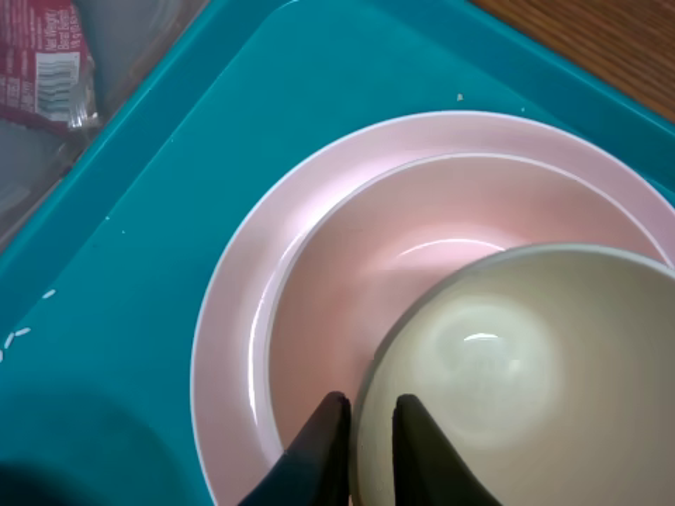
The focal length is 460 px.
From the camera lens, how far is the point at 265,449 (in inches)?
6.40

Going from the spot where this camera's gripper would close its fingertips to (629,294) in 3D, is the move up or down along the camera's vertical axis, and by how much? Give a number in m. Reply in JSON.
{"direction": "up", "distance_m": 0.024}

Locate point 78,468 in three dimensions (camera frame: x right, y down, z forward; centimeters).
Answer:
(-10.2, 8.5, 18.6)

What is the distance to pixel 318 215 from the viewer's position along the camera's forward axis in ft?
0.58

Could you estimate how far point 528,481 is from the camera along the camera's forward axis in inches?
5.32

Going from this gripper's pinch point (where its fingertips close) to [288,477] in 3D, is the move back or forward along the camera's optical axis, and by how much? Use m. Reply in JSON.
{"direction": "back", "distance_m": 0.033}

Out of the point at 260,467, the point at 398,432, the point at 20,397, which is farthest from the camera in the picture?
the point at 20,397

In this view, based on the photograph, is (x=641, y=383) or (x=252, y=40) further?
(x=252, y=40)

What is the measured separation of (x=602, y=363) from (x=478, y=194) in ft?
0.23

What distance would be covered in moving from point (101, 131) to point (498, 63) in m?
0.17

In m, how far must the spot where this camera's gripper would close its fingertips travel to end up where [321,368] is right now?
0.08

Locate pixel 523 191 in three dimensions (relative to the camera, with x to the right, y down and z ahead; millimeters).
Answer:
(68, -22, 160)

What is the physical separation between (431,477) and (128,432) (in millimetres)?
163

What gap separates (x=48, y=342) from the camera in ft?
0.64

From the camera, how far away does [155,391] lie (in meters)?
0.19

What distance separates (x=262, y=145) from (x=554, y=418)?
15.3 cm

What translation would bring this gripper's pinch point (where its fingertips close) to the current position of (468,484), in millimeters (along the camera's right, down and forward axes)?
(10, -4, -37)

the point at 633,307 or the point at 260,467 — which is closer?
the point at 633,307

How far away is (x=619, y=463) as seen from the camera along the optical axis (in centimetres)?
11.7

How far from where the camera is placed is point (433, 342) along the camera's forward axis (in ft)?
0.52

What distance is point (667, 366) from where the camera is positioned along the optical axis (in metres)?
0.11

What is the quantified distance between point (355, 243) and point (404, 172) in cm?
3.2

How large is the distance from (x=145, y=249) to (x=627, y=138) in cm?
20.3

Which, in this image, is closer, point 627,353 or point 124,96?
point 627,353

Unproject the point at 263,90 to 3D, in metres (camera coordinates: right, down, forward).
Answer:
(-0.032, -0.071, 0.202)

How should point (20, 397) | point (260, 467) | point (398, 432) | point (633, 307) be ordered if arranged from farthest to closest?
point (20, 397) → point (260, 467) → point (633, 307) → point (398, 432)

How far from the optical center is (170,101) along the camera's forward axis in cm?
19.9
